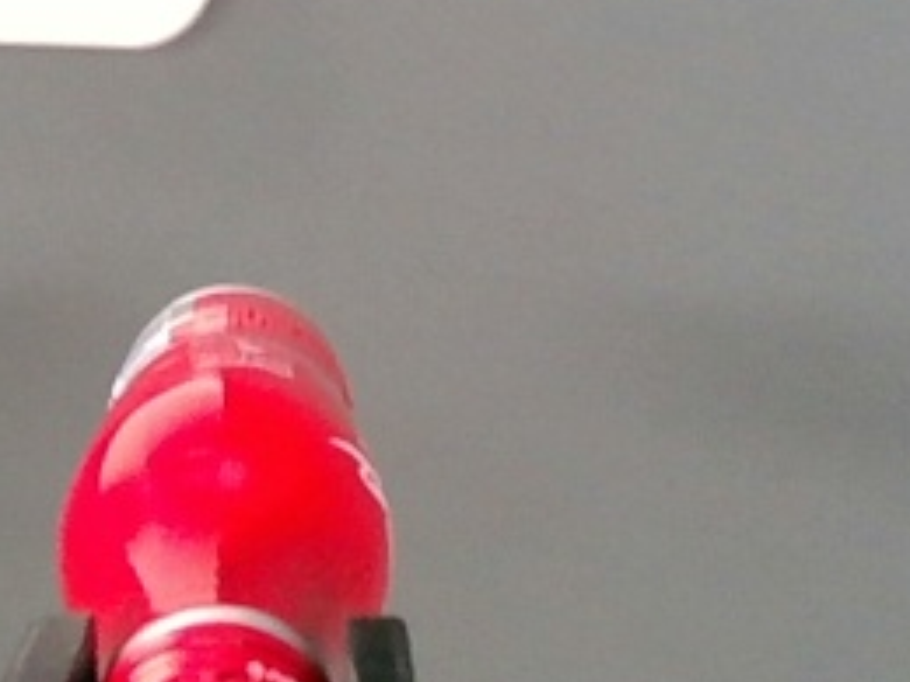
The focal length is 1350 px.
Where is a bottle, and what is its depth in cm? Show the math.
Position in the image: (225, 540)
Opposite edges: (89, 612), (369, 612)
Size in the image = 369 - 89 = 280 px
True size ≈ 3.6 cm
Distance = focal length * true size / size in the image = 1350 * 3.6 / 280 = 17.4 cm
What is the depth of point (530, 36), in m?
0.53
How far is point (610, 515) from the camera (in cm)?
57.1
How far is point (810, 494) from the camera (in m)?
0.56
